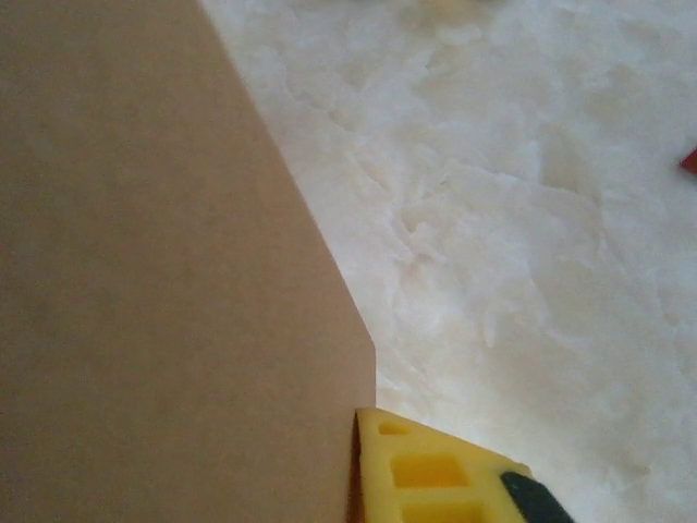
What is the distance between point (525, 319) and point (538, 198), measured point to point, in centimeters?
6.5 cm or so.
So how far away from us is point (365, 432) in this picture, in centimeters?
Estimated at 7.7 cm.
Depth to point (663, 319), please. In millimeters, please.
That's 205 mm.
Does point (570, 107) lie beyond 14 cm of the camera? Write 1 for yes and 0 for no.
1
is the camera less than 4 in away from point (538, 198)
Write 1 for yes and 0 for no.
0
